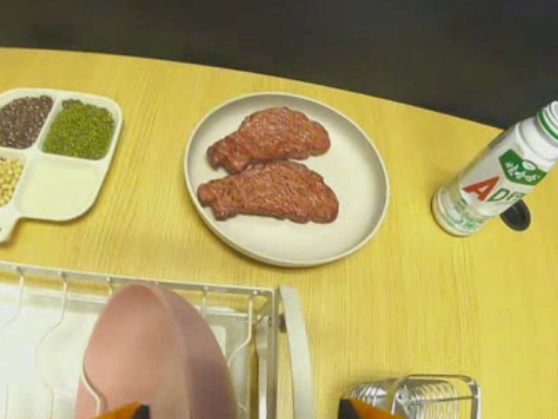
Who's farther from the camera here, the spot at column 191, row 194 or the spot at column 449, row 76?
The spot at column 449, row 76

Who's farther from the camera here, the spot at column 518, row 58 or the spot at column 550, row 398?
The spot at column 518, row 58

Who's farther from the camera here, the spot at column 217, row 22 or the spot at column 75, row 329?
The spot at column 217, row 22

Checking: how far is the spot at column 301, row 107 from my camera right now? No need to be exact. Write numbers in words.
Forty-eight centimetres

Measure how far the spot at column 301, row 107 and the spot at column 217, row 22 are from each other. No need to be exact. Write numbers in words.
Fifteen centimetres

